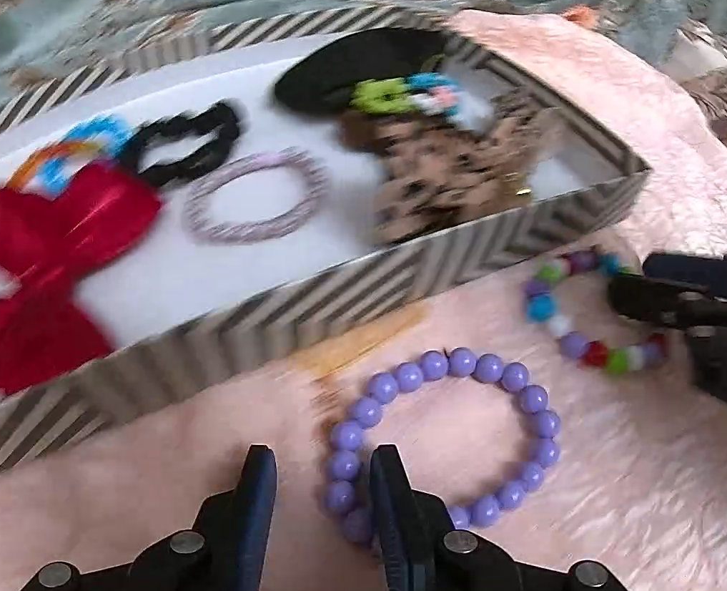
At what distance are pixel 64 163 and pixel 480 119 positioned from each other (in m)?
0.24

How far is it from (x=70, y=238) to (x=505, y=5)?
0.41 meters

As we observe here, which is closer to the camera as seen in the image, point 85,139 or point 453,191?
point 453,191

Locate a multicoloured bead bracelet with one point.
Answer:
[539,305]

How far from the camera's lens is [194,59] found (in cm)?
24.6

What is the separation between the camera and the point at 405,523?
82 mm

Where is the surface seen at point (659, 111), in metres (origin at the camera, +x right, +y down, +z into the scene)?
(0.275, -0.177, 0.313)

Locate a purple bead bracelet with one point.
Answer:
(465, 365)

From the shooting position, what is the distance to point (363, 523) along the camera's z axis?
0.10 metres

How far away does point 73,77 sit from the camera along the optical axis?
0.21 meters

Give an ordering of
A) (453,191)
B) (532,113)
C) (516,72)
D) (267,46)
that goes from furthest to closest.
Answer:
1. (267,46)
2. (516,72)
3. (532,113)
4. (453,191)

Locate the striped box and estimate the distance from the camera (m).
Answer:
(321, 287), 0.116 m

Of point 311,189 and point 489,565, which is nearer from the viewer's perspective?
point 489,565

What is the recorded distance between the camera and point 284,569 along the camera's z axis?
0.10 m

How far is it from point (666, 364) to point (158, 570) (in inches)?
7.22

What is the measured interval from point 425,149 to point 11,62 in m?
0.38

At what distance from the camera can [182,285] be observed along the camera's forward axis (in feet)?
0.51

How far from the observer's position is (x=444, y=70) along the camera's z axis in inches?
10.96

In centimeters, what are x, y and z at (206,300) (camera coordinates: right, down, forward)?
(-5.6, 0.1, 15.1)

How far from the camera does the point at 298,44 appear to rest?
0.28 metres
